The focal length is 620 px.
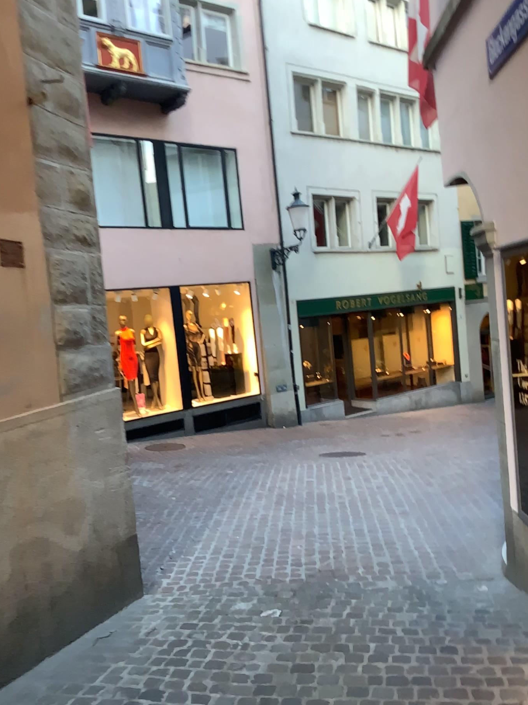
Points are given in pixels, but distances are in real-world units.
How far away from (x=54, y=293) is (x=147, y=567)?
221 cm

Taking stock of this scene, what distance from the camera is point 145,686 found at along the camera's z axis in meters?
2.84

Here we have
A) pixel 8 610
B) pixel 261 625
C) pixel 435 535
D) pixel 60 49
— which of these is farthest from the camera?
pixel 435 535

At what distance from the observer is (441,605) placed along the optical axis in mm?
3550

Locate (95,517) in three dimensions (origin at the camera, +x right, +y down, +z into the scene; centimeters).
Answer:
(-101, 99, 369)

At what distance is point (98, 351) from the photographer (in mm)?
3823

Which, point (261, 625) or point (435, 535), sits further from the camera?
point (435, 535)

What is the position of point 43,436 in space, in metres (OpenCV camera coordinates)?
(-1.17, 0.44, 3.27)

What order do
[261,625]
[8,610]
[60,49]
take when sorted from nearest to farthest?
[8,610] < [261,625] < [60,49]

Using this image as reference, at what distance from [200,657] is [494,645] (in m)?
1.43

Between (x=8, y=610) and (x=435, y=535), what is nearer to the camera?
(x=8, y=610)

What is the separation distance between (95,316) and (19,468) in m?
1.12

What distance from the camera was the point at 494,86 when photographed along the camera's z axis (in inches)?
131

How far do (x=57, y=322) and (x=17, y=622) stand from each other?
1550 millimetres

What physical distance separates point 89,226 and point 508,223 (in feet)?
8.10

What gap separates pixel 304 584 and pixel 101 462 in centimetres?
152

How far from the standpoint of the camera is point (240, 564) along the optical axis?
14.6 ft

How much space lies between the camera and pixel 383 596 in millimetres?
3732

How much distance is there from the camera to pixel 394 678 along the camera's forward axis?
108 inches

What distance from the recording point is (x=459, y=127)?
13.5 ft

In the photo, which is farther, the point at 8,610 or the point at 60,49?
the point at 60,49

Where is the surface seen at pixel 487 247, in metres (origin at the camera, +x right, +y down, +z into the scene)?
(1.33, -0.62, 3.67)

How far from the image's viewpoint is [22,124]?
3209 mm
